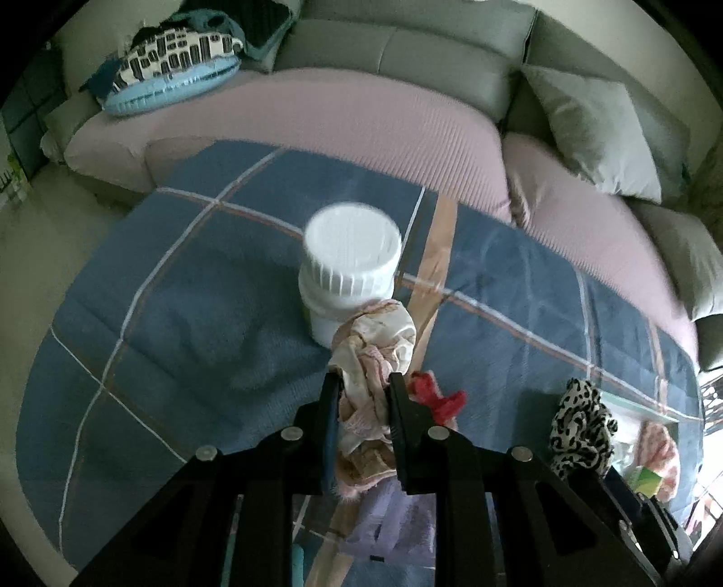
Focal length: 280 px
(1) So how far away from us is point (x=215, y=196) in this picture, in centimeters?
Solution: 25.6 centimeters.
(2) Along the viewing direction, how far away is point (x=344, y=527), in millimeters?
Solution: 144 millimeters.
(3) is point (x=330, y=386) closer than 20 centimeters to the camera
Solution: Yes.
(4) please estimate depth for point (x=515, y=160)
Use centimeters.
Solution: 49.5 centimeters.
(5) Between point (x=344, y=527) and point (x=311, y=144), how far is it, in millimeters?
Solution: 446 millimeters.
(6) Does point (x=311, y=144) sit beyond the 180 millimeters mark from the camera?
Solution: Yes.
